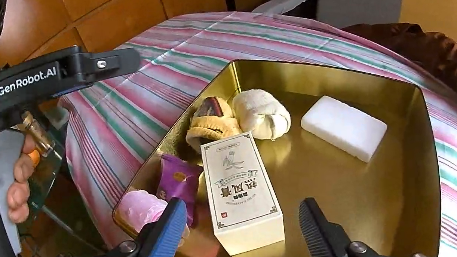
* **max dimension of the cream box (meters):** 0.11
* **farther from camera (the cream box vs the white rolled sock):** white rolled sock
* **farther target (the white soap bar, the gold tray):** white soap bar
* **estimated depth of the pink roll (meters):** 0.17
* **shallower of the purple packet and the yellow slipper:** purple packet
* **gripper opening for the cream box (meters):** 0.05
